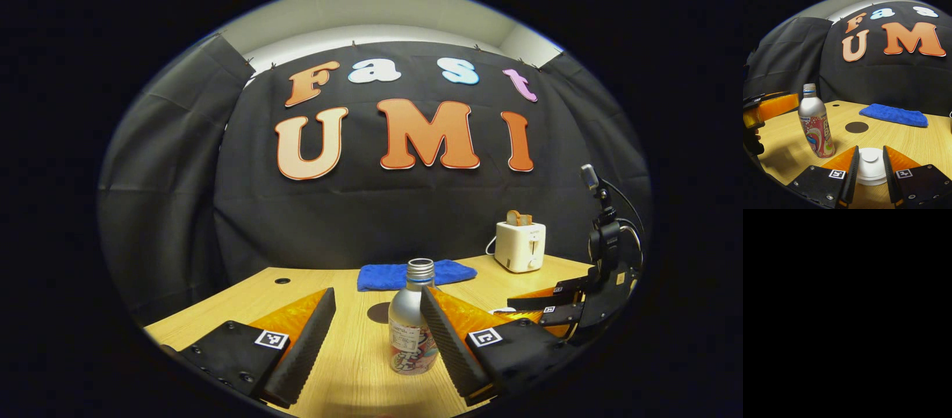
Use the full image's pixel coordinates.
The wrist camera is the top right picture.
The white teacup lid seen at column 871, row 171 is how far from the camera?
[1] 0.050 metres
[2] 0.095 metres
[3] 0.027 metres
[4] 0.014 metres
[2] 0.095 metres
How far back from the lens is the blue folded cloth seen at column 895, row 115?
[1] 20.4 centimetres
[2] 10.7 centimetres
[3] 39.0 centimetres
[3] 39.0 centimetres
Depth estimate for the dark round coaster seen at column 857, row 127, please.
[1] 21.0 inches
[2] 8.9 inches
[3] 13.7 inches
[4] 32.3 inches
[3] 13.7 inches
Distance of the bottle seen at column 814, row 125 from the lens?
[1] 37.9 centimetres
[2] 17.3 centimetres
[2] 17.3 centimetres
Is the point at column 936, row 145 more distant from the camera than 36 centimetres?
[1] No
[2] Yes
[1] No
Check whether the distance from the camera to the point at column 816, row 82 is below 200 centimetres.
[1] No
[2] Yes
[2] Yes
